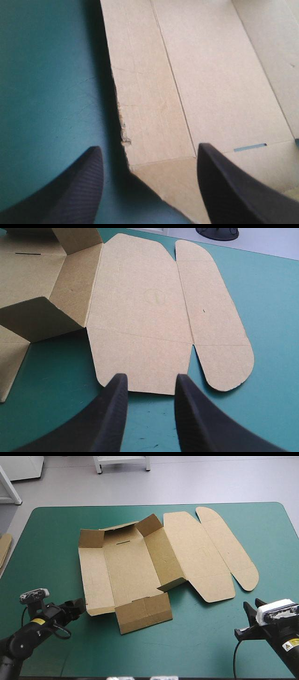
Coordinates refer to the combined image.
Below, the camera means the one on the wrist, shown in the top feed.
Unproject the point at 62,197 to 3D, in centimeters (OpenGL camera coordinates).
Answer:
(-2.7, -3.1, -7.4)

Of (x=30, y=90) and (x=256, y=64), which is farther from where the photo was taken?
(x=256, y=64)

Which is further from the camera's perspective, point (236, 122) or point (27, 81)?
point (236, 122)

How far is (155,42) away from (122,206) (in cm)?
20.9

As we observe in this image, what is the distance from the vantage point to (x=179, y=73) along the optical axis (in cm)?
31.5

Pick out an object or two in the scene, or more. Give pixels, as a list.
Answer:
- rough nick [124,135]

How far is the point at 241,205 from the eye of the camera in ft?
0.221

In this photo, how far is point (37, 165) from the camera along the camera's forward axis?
0.673 ft

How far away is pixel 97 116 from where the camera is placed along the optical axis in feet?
0.804

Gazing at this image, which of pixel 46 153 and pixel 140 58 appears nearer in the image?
pixel 46 153

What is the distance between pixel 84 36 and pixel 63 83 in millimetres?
70

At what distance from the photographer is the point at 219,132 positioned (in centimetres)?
30.1

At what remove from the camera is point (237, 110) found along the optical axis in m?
0.329

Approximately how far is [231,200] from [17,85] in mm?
220

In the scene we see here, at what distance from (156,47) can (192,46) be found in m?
0.064

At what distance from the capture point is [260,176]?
298mm

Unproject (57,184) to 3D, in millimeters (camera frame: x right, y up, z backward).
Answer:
(-32, -30, -82)

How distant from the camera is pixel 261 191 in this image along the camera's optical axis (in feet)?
0.240
